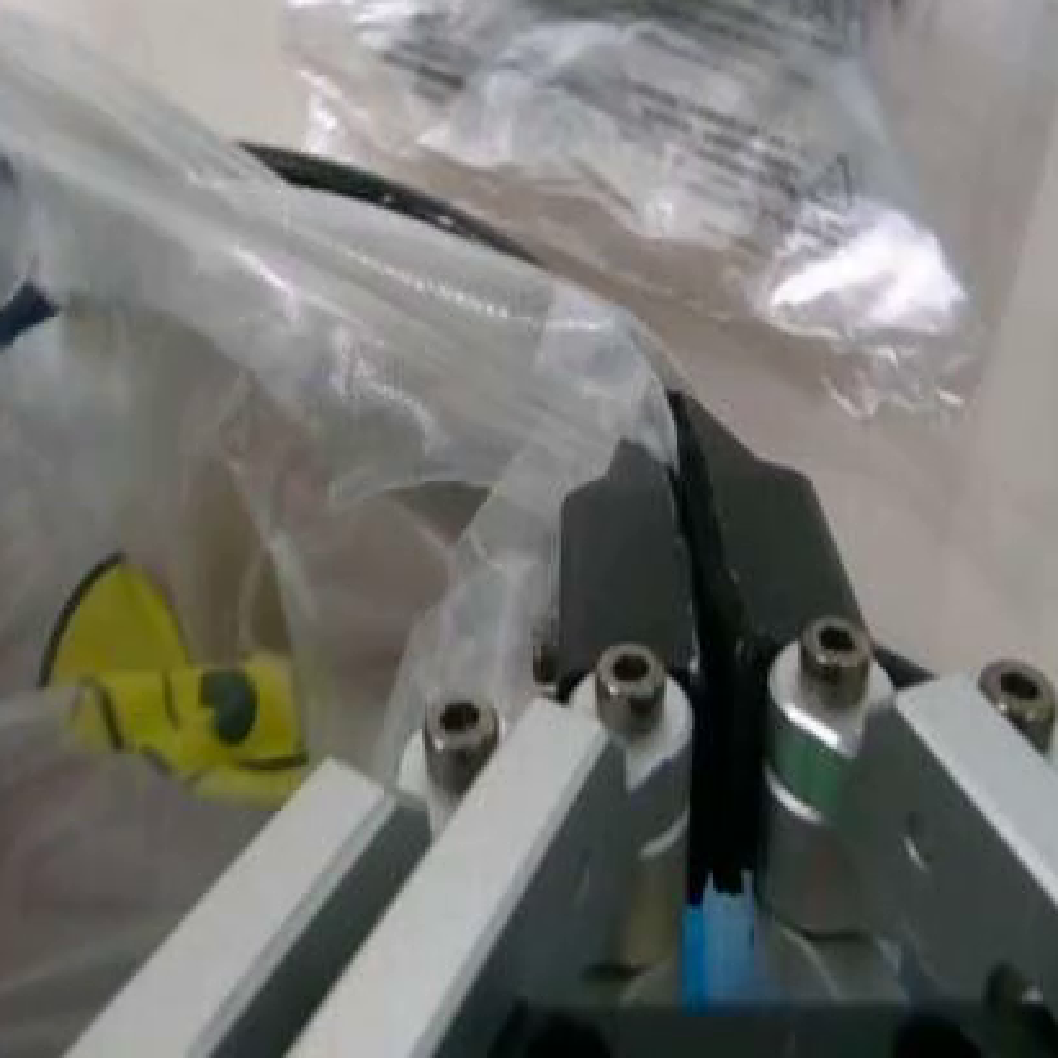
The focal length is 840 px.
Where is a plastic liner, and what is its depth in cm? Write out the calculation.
Pixel: (752, 73)
Endpoints: (310, 118), (1046, 118)
Size in pixels = 1046 - 310 = 736 px
Real size ≈ 31.8 cm
Distance = focal length · real size / size in pixels = 840 · 31.8 / 736 = 36.3 cm
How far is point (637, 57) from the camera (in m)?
0.36
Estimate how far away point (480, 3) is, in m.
0.37
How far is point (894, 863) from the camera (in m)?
0.08
